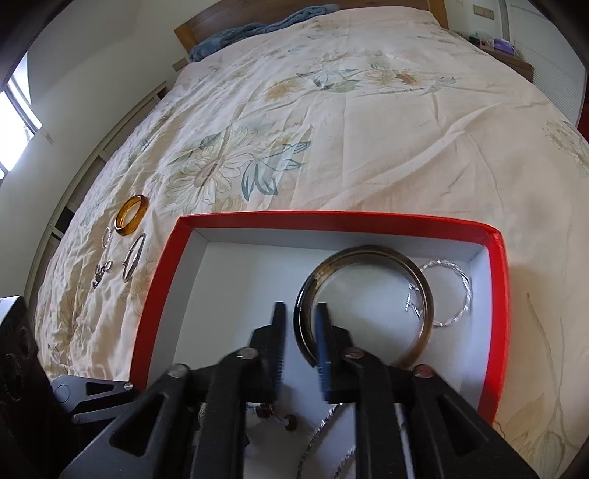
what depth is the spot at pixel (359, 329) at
4.7 inches.
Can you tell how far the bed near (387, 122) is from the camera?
7.0 inches.
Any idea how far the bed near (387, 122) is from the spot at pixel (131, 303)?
12.8 inches.
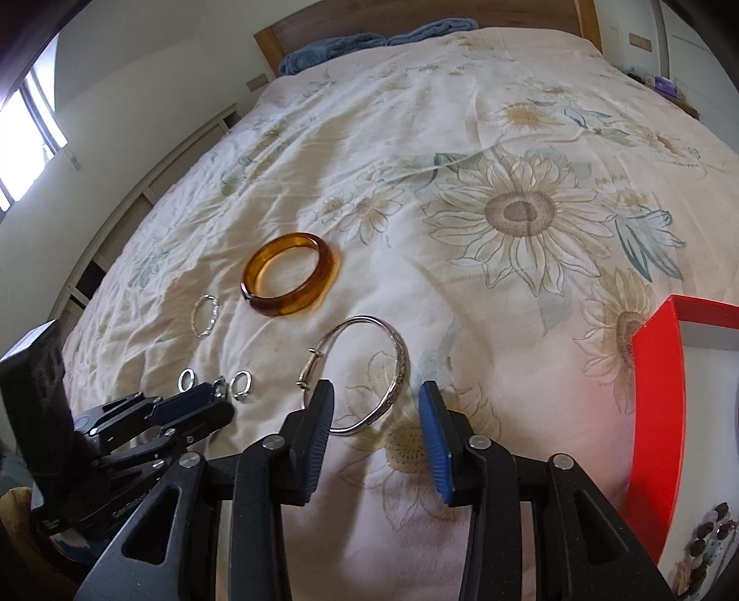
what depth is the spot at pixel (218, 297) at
9.0 inches.
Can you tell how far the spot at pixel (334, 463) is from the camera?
5.0 inches.
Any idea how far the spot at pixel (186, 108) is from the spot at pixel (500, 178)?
76.7 inches.
